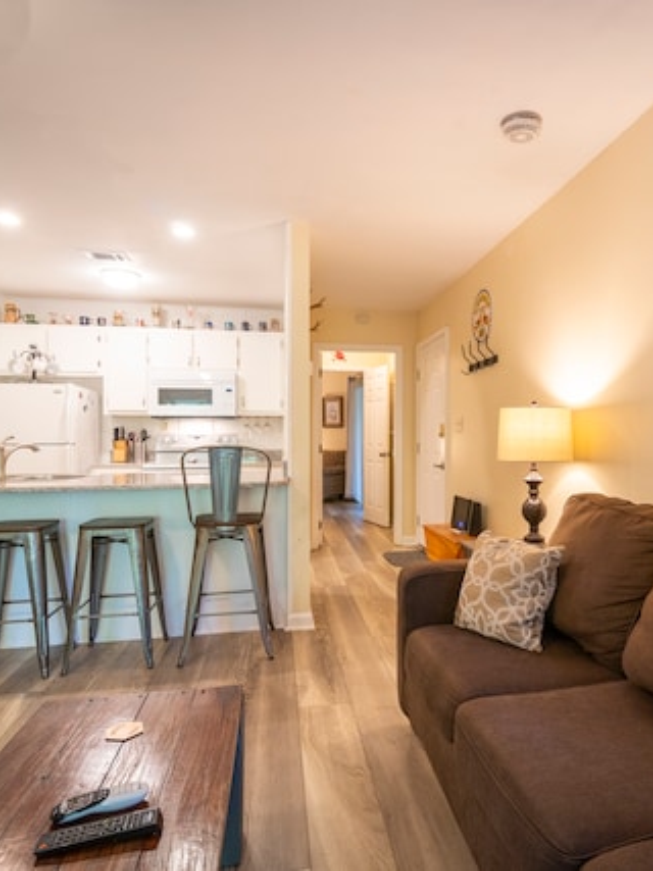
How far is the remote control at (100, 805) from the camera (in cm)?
112.1
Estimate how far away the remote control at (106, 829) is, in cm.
105.3
